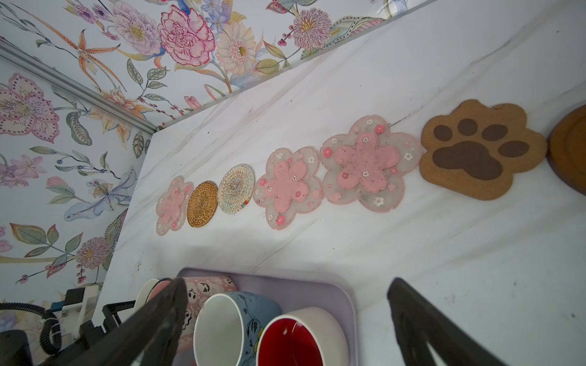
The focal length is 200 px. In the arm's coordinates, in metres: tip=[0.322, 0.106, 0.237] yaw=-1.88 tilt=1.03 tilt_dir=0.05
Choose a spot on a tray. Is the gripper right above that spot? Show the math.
Tray: pixel (296, 294)
Spot straight below the gripper: (370, 284)
Gap right in the picture ≈ -0.106 m
Gap up in the picture ≈ -0.012 m
Picture right, in the arm's axes = (cos(yaw), sin(yaw)) = (cos(-1.88), sin(-1.88)) = (-0.304, -0.953)
Picture up, in the arm's axes = (-sin(yaw), cos(yaw)) = (0.953, -0.304)
Move = gap right × picture right + gap up × picture up = -0.106 × (-0.304, -0.953) + (-0.012) × (0.953, -0.304) = (0.021, 0.105) m
Goal = tip + move = (0.322, 0.106) + (0.021, 0.105) = (0.343, 0.211) m
Distance to move = √(0.021² + 0.105²) = 0.107 m
Lined up (within 0.02 m)? 0.107 ≥ 0.02, so no
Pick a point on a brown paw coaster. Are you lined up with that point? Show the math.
Brown paw coaster: pixel (481, 144)
Spot straight below the gripper: (370, 284)
Gap right in the picture ≈ 0.161 m
Gap up in the picture ≈ 0.145 m
Picture right, in the arm's axes = (cos(yaw), sin(yaw)) = (cos(-1.88), sin(-1.88)) = (-0.304, -0.953)
Picture up, in the arm's axes = (-sin(yaw), cos(yaw)) = (0.953, -0.304)
Move = gap right × picture right + gap up × picture up = 0.161 × (-0.304, -0.953) + 0.145 × (0.953, -0.304) = (0.089, -0.198) m
Goal = tip + move = (0.322, 0.106) + (0.089, -0.198) = (0.411, -0.092) m
Distance to move = √(0.089² + (-0.198)²) = 0.217 m
Lined up (within 0.02 m)? 0.217 ≥ 0.02, so no
